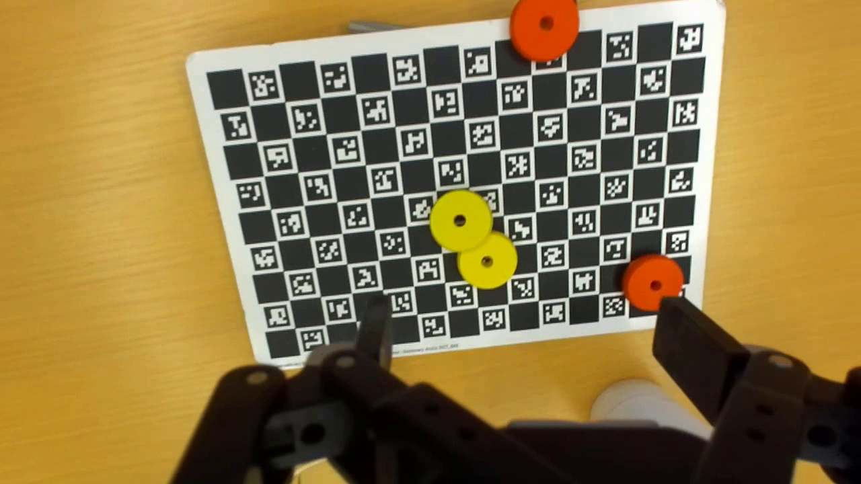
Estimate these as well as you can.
For the yellow disc at 485,263, the width is 4 centimeters.
From the lens, the yellow disc at 485,263 is about 31 centimeters away.
The real-world distance between the yellow disc at 485,263 and the orange disc at 545,19 is approximately 14 centimeters.
